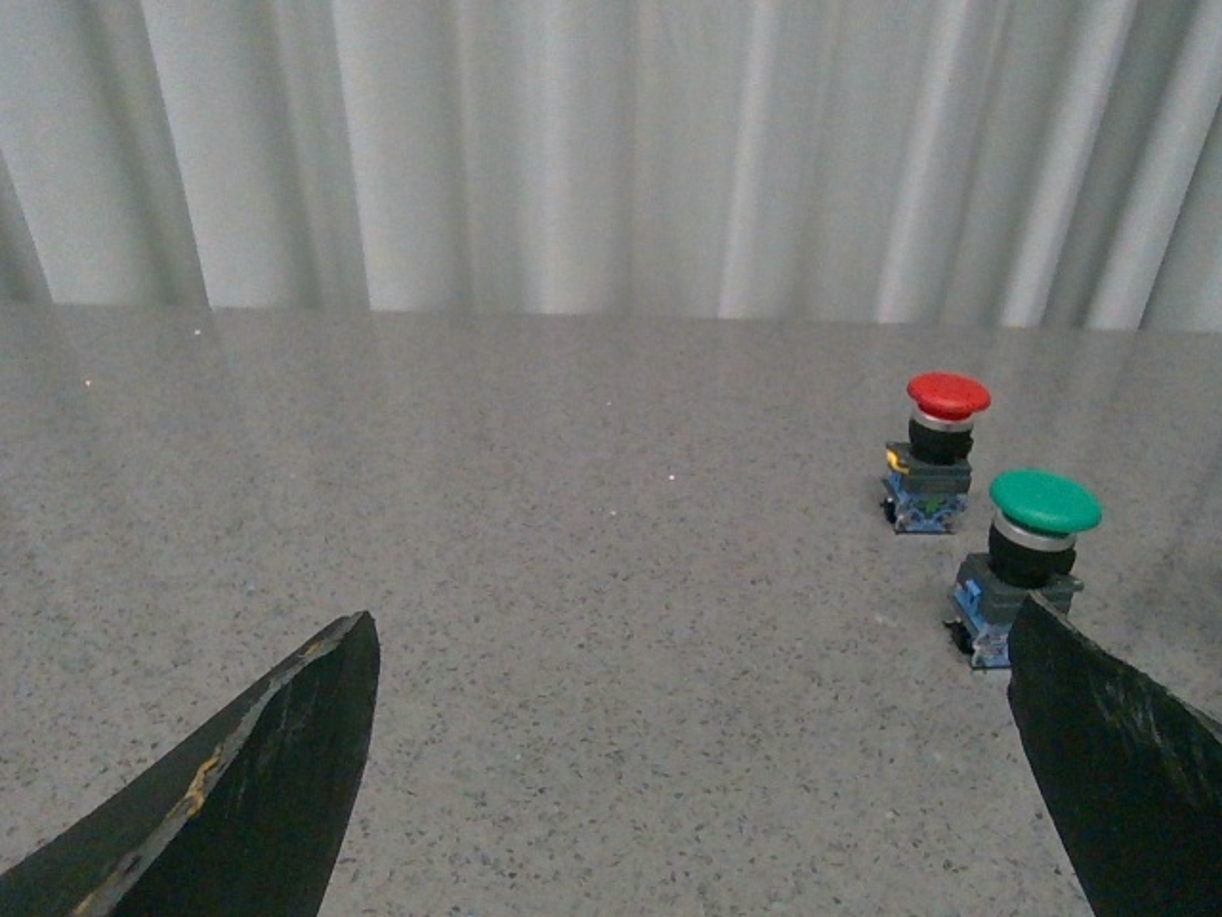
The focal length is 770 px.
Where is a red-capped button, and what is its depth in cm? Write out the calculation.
Location: (948, 396)
Edges: (913, 397), (990, 397)
Apparent span = 990 − 913 = 77 px
Physical span ≈ 3.5 cm
Depth = focal length × physical span ÷ apparent span = 770 × 3.5 ÷ 77 = 35.0 cm
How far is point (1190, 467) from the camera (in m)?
0.46
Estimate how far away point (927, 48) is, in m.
0.59
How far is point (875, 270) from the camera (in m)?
0.67
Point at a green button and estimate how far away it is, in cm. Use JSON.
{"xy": [1051, 505], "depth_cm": 27.6}
